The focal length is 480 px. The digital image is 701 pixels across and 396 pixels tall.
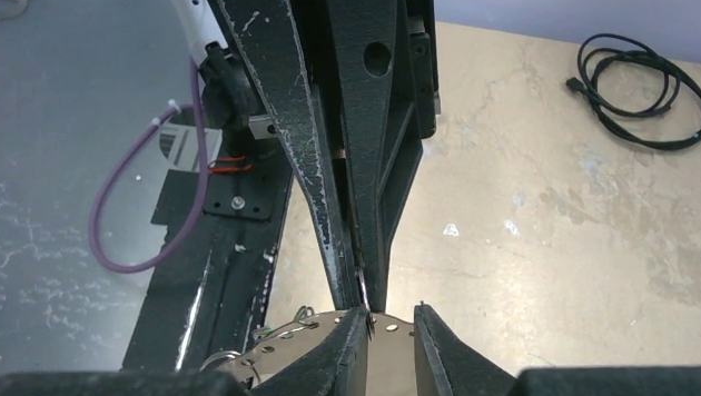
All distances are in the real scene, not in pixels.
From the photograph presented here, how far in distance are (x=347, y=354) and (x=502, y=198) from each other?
19.10 inches

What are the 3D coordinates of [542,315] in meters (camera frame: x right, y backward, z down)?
(0.199, -0.479, 0.121)

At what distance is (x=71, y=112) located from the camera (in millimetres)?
570

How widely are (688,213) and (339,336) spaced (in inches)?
23.90

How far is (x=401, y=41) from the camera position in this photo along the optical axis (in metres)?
0.157

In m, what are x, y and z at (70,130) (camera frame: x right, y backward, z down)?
(-0.303, -0.558, -0.073)

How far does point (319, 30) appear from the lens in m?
0.147

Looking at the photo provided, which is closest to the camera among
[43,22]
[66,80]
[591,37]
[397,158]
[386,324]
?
[386,324]

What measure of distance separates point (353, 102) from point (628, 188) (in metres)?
0.541

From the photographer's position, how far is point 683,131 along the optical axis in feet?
2.011

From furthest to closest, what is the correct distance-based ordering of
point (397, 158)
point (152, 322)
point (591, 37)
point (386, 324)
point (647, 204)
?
1. point (591, 37)
2. point (647, 204)
3. point (152, 322)
4. point (397, 158)
5. point (386, 324)

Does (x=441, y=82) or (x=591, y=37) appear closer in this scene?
(x=441, y=82)

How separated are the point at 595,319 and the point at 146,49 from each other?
24.08 inches

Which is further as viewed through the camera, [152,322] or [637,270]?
[637,270]

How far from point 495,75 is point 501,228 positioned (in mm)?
235

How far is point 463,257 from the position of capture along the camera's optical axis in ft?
1.665

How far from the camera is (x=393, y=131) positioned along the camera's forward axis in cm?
16.9

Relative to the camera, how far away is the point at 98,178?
0.529 m

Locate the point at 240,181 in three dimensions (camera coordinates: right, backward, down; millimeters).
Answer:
(-115, -529, -17)

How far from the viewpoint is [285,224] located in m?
0.518

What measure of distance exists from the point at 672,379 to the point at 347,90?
122mm

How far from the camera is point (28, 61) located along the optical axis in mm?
603

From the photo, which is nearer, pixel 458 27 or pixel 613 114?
pixel 613 114
